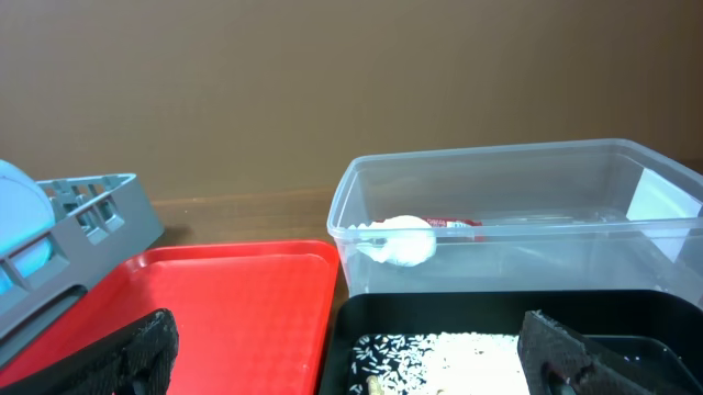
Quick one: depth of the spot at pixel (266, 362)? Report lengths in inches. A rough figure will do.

Somewhere near 12 in.

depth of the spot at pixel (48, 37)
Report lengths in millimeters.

Depth: 581 mm.

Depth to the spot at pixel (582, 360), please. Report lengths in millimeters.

I'd say 70 mm.

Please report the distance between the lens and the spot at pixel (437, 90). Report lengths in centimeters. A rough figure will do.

Estimated at 55 cm.

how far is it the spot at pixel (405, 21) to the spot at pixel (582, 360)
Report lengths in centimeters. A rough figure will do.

About 53 cm apart.

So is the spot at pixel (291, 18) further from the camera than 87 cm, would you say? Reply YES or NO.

NO

